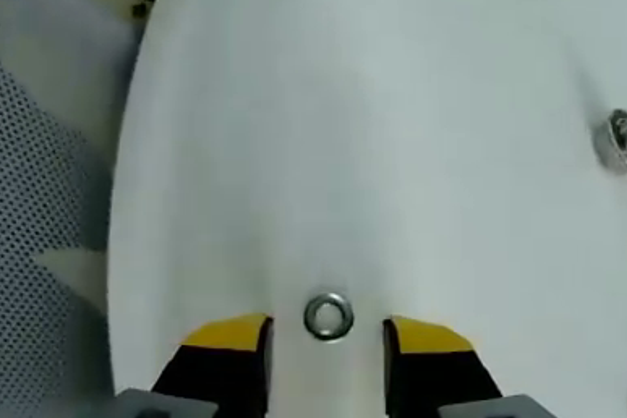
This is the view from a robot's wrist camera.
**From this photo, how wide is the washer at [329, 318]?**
about 19 mm

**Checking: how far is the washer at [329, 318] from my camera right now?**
about 123 mm

